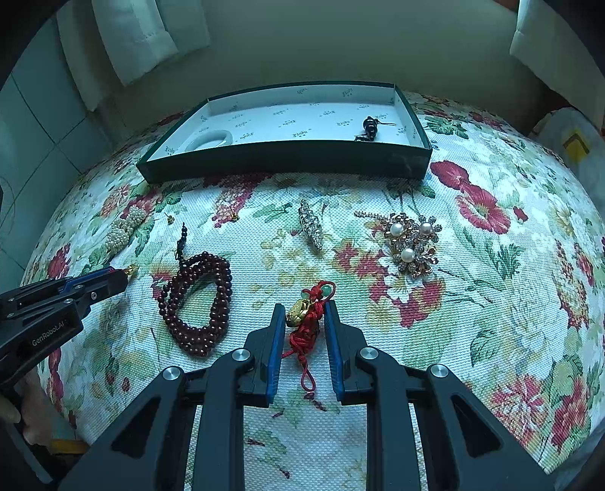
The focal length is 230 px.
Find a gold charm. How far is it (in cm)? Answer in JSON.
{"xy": [295, 316], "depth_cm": 11.5}
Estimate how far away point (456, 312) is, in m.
0.122
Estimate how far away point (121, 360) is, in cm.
12.5
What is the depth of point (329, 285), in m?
0.146
